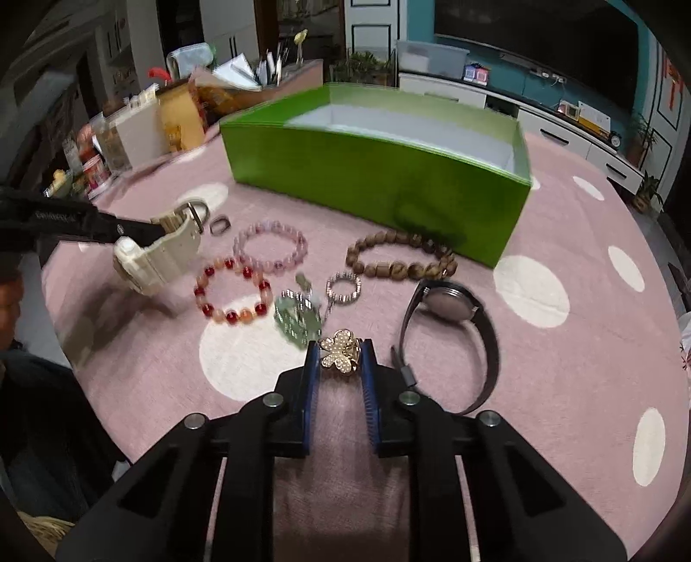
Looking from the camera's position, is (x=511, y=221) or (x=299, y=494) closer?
(x=299, y=494)

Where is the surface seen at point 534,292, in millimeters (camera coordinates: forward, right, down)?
(160, 142, 8)

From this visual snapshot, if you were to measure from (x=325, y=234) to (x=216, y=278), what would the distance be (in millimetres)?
89

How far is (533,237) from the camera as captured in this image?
19.7 centimetres

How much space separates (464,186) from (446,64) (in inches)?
71.55

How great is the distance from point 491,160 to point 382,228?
0.699ft

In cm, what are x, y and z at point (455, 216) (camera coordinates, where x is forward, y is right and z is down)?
(16.4, 7.6, -4.3)

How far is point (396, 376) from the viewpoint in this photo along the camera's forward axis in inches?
3.69

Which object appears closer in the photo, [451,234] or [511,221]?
[511,221]

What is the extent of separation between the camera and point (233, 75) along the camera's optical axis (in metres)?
0.36

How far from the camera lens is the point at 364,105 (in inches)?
12.54

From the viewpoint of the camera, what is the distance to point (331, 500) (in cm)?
9.2

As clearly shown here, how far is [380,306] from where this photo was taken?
16.0cm

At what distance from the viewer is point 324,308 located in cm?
16.1

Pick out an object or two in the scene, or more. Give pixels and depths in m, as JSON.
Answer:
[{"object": "gold butterfly brooch", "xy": [339, 356], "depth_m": 0.126}]

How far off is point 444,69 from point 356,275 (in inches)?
73.43

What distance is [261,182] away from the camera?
0.24m

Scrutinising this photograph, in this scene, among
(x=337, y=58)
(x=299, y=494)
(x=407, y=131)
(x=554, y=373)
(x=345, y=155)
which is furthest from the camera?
(x=337, y=58)
